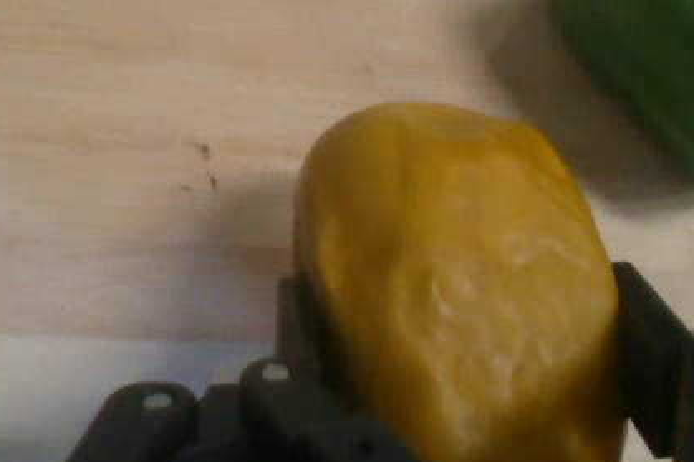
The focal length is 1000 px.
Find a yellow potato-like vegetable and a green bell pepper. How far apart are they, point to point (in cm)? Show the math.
Yellow potato-like vegetable: pixel (451, 255), depth ≈ 16.0 cm
Green bell pepper: pixel (679, 2), depth ≈ 22.5 cm
Offset in the image plane ≈ 8.0 cm
Depth offset = 22.5 - 16.0 = 6.5 cm
Straight-line distance = √(offset in the image plane² + depth offset²) = √(8.0² + 6.5²) = 10.3 cm
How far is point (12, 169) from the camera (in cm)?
25.1
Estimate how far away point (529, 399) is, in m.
0.15
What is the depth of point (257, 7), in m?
0.27
